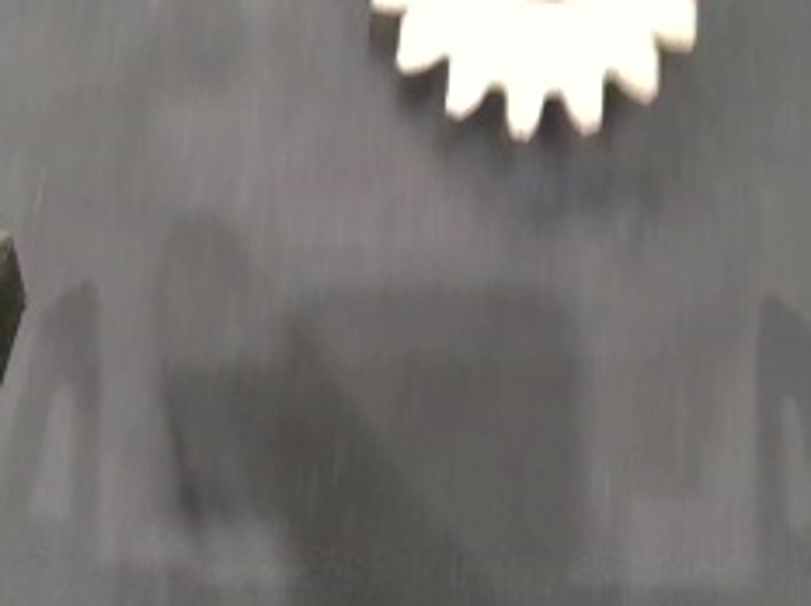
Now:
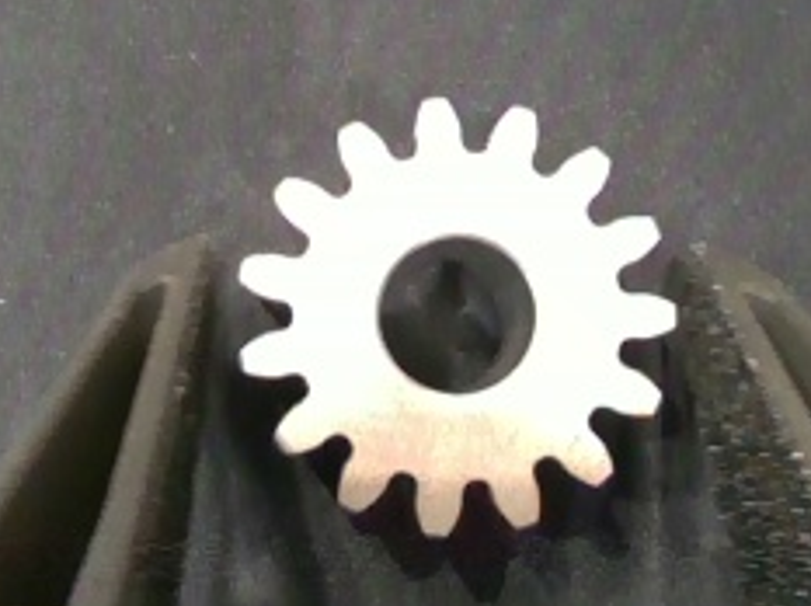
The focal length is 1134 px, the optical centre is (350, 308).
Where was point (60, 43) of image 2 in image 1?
out of view
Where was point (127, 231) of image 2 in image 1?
out of view
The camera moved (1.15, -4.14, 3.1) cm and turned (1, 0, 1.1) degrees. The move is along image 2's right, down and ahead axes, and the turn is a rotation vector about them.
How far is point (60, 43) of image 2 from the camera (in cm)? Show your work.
In image 1: out of view, so can't triangulate
Depth ≈ 13.4 cm
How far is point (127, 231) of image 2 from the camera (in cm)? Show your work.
In image 1: out of view, so can't triangulate
Depth ≈ 13.3 cm
